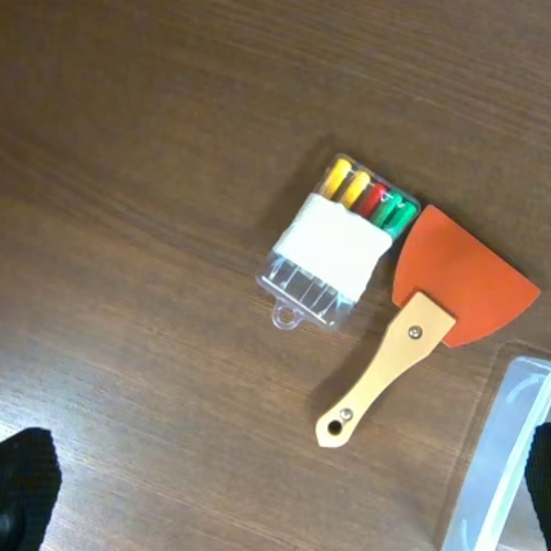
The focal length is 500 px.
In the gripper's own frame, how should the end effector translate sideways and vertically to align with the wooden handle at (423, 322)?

89 mm right and 109 mm down.

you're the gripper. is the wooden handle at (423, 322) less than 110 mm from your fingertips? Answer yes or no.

No.

